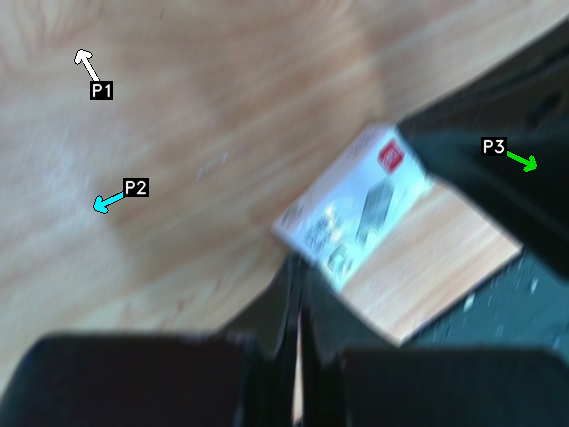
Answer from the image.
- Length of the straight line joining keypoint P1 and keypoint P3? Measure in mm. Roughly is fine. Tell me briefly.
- About 133 mm apart.
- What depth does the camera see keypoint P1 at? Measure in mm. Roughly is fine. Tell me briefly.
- Roughly 116 mm.
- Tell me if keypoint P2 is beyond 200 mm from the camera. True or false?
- false
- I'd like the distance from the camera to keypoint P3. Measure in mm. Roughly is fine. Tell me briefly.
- It's roughly 99 mm from the lens.
